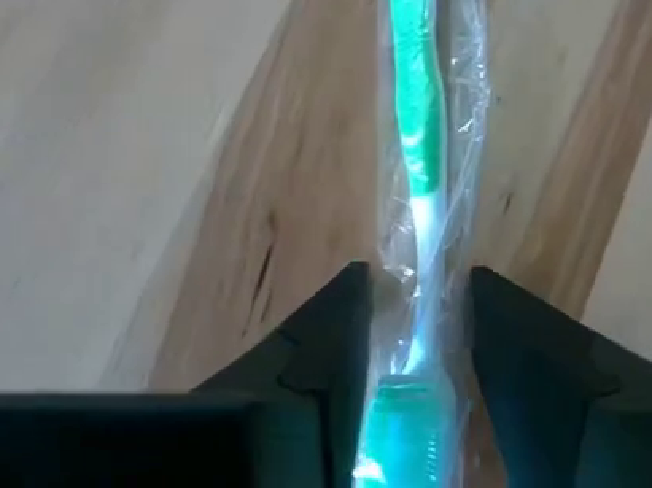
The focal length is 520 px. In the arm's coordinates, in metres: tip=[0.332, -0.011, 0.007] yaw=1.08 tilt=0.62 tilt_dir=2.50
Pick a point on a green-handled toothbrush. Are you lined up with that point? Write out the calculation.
Green-handled toothbrush: pixel (409, 423)
Where the gripper would land if lowered straight down: (417, 296)
Offset right in the picture ≈ -0.003 m
Offset up in the picture ≈ -0.024 m
Picture right, in the arm's axes = (cos(yaw), sin(yaw)) = (cos(1.08), sin(1.08)) = (0.471, 0.882)
Picture up, in the arm's axes = (-sin(yaw), cos(yaw)) = (-0.882, 0.471)
Move = offset right × picture right + offset up × picture up = -0.003 × (0.471, 0.882) + (-0.024) × (-0.882, 0.471) = (0.020, -0.014) m
Goal = tip + move = (0.332, -0.011) + (0.020, -0.014) = (0.352, -0.025) m
Distance to move = √(0.020² + (-0.014)²) = 0.024 m
Lined up (within 0.02 m)? 0.024 ≥ 0.02, so no
